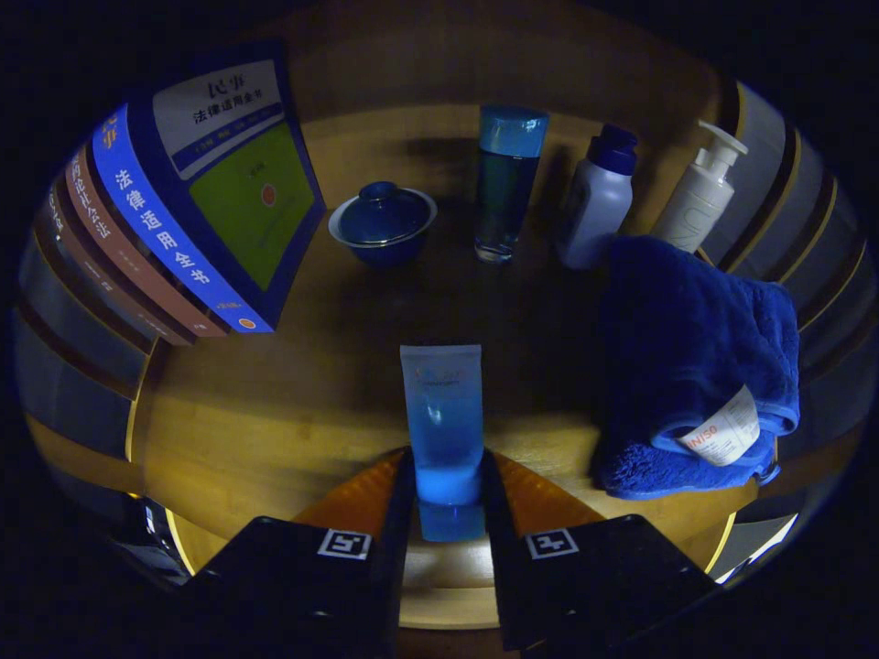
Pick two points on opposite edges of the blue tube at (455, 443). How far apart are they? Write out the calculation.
Physical size: about 3.2 cm
Edge pixels: (411, 444), (484, 443)
Size in pixels = sqrt((484 - 411)^2 + (444 - 443)^2) = 73 px
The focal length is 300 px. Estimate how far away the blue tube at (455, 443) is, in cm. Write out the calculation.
Distance from the camera = focal length * physical size / size in pixels = 300 * 3.2 / 73 = 13.2 cm
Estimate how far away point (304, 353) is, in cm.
18.5
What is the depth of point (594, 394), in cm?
16.8
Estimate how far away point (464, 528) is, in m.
0.118
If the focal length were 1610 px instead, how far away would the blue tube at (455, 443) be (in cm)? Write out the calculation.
Distance from the camera = focal length * physical size / size in pixels = 1610 * 3.2 / 73 = 70.6 cm
